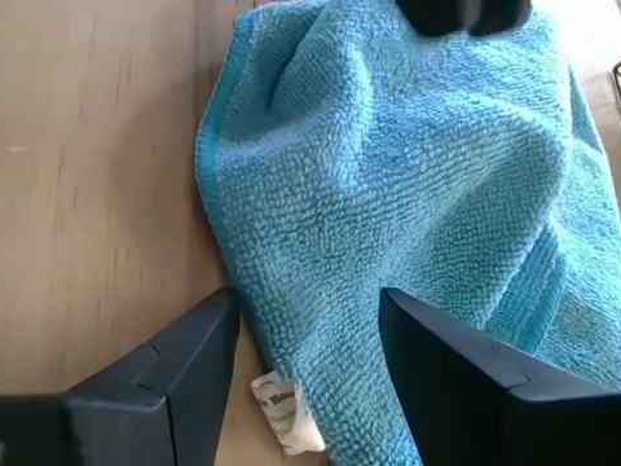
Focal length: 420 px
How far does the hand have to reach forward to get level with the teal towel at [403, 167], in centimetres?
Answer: 1.8 centimetres
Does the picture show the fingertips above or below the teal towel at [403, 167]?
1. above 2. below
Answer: 2.
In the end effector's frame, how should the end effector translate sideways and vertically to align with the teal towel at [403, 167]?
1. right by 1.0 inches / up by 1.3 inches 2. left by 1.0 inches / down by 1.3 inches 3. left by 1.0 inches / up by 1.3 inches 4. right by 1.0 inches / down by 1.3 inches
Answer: 1.
